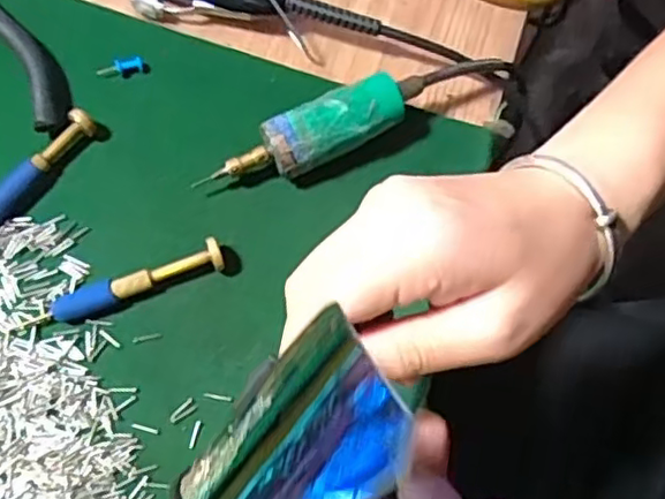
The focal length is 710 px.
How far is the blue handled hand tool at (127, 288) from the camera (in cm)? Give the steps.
Edges: (26, 327), (226, 252)
Physical size across the view ≈ 9.6 cm
Size in pixels = √((226 - 26)² + (327 - 252)²) = 214 px
Distance from the camera = focal length · physical size / size in pixels = 710 · 9.6 / 214 = 31.9 cm
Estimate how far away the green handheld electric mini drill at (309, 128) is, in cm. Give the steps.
Edges: (198, 183), (416, 83)
Physical size across the view ≈ 11.4 cm
Size in pixels = √((416 - 198)² + (183 - 83)²) = 240 px
Distance from the camera = focal length · physical size / size in pixels = 710 · 11.4 / 240 = 33.7 cm
